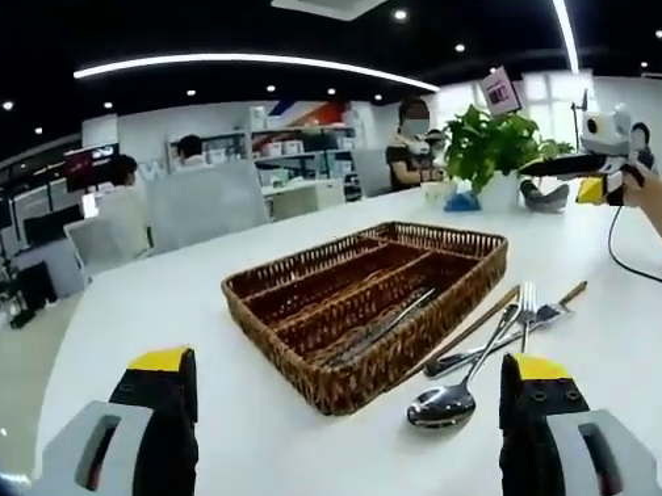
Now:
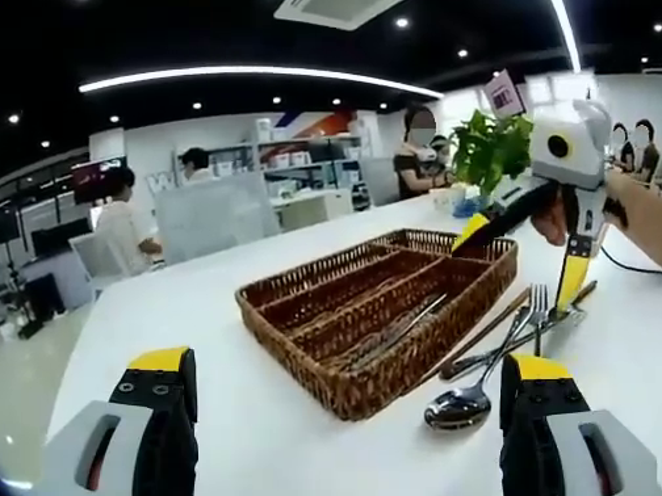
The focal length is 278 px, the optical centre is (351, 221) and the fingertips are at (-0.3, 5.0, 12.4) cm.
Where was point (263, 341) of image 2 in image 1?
[248, 333]
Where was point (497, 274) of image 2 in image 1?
[485, 271]
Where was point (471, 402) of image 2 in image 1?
[455, 401]
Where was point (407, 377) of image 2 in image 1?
[391, 373]
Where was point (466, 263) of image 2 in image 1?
[455, 258]
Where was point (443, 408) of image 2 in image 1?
[425, 407]
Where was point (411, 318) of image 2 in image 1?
[398, 312]
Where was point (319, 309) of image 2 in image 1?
[306, 300]
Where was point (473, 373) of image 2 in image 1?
[458, 370]
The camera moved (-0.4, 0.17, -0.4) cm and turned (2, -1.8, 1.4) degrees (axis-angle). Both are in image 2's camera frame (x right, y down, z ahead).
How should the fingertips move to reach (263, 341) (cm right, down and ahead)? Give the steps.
Same point in image 1: (248, 333)
Lens distortion: too large to triangulate
Depth ≈ 28.1 cm
Right of the camera ≈ -9.9 cm
Down from the camera ≈ 13.5 cm
From the fingertips = (right, down, depth) - fingertips = (-9.9, 13.5, 28.1) - (-0.3, 5.0, 12.4) = (-9.6, 8.5, 15.7) cm
Is that point where the fingertips would close? no
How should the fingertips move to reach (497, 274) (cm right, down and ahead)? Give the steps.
Same point in image 1: (485, 271)
Lens distortion: too large to triangulate
Depth ≈ 30.6 cm
Right of the camera ≈ 18.1 cm
Down from the camera ≈ 6.6 cm
From the fingertips = (right, down, depth) - fingertips = (18.1, 6.6, 30.6) - (-0.3, 5.0, 12.4) = (18.4, 1.6, 18.2) cm
Is that point where the fingertips would close? no
